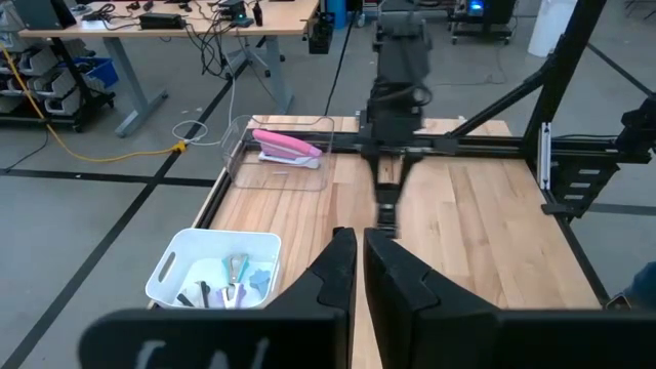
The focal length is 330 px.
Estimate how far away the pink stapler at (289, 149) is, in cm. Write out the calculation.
True span ≈ 15.3 cm
Edge pixels: (260, 144), (320, 155)
Span in the image = √((320 - 260)² + (155 - 144)²) = 61 px
Depth = focal length · true span / span in the image = 330 · 15.3 / 61 = 82.8 cm
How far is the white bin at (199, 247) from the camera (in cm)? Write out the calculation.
True span ≈ 11.8 cm
Edge pixels: (212, 298), (213, 230)
Span in the image = √((213 - 212)² + (298 - 230)²) = 68 px
Depth = focal length · true span / span in the image = 330 · 11.8 / 68 = 57.3 cm
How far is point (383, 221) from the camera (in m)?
0.492
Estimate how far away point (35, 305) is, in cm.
153.3
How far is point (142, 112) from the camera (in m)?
2.798
